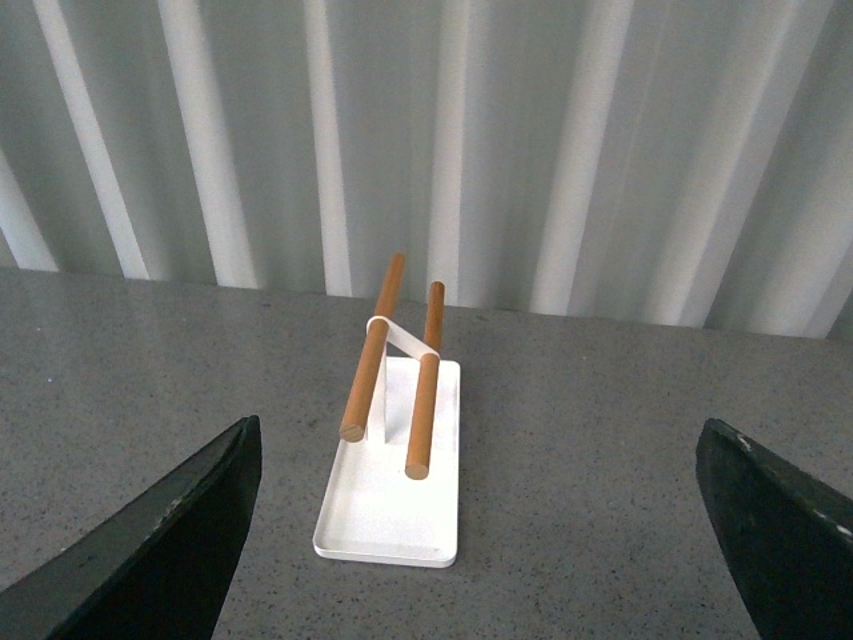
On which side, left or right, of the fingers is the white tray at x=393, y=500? left
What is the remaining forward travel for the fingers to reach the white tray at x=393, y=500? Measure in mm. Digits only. 228
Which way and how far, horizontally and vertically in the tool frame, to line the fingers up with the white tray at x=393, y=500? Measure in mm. 35 left, then 269 down
